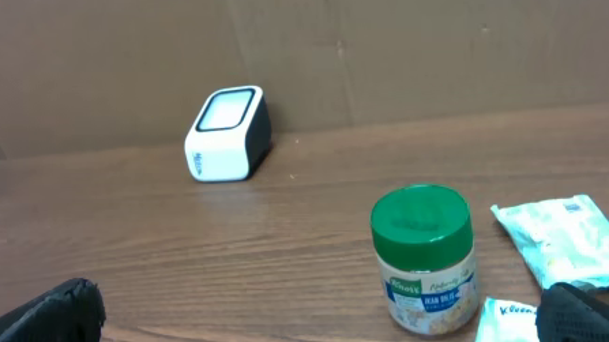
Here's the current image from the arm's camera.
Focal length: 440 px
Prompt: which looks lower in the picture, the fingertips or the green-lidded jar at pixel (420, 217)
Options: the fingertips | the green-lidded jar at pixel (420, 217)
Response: the fingertips

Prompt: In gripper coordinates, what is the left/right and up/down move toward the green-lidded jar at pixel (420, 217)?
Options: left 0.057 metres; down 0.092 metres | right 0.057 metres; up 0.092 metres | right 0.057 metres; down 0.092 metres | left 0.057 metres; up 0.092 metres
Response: right 0.057 metres; down 0.092 metres

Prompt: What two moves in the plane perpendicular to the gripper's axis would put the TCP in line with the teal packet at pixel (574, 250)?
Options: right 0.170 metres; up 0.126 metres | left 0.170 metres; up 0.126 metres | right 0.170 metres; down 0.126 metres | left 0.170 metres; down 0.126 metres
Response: right 0.170 metres; down 0.126 metres

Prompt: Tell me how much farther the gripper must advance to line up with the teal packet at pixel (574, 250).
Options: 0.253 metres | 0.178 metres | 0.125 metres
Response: 0.178 metres

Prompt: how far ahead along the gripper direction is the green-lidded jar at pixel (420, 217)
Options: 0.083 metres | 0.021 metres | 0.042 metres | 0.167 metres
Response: 0.167 metres

